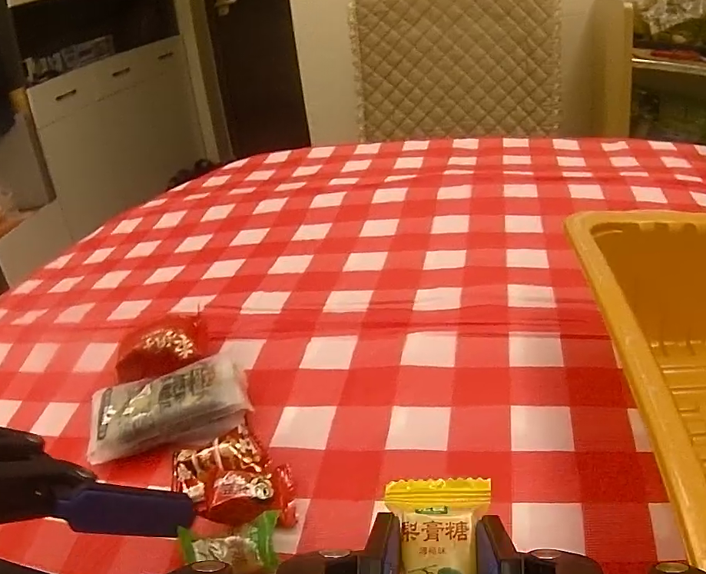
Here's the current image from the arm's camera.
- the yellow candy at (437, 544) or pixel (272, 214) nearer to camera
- The yellow candy at (437, 544).
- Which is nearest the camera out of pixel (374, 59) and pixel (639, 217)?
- Pixel (639, 217).
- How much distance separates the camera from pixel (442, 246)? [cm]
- 39.9 centimetres.
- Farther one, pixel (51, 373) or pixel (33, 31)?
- Pixel (33, 31).
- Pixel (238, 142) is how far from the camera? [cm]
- 329.4 centimetres.
